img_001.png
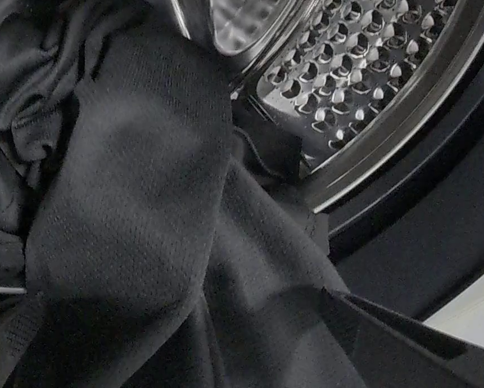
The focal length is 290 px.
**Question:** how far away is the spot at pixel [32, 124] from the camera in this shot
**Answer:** 10.1 centimeters

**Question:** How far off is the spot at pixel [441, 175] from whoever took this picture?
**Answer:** 13.7 centimeters

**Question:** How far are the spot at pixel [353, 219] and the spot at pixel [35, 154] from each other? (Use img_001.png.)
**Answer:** 15.9 centimeters

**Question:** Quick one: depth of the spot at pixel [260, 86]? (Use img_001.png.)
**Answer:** 33.3 centimeters

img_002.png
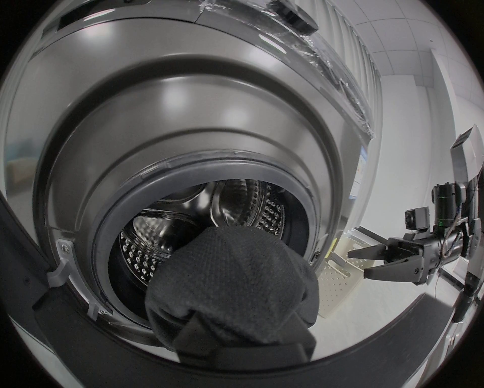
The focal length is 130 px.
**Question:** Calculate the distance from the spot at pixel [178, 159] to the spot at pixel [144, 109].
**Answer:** 4.2 centimeters

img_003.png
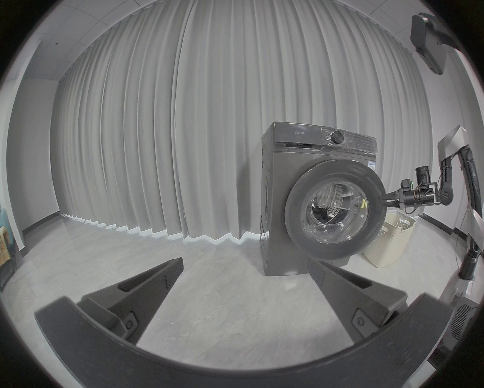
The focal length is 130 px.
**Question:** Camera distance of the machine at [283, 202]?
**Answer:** 56.7 centimeters

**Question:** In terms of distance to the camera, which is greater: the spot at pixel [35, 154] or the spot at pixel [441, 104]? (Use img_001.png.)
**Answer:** the spot at pixel [441, 104]

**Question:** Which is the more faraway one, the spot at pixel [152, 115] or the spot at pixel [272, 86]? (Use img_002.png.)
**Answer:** the spot at pixel [272, 86]

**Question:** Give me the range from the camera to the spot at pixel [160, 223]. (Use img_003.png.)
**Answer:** 109.6 centimeters

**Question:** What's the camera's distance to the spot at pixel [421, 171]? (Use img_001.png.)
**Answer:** 14.3 centimeters

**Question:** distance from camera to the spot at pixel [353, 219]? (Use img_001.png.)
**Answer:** 15.7 centimeters

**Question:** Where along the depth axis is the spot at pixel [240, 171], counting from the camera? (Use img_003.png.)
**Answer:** 94.8 centimeters

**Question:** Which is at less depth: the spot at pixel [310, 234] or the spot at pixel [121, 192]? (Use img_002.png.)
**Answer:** the spot at pixel [121, 192]

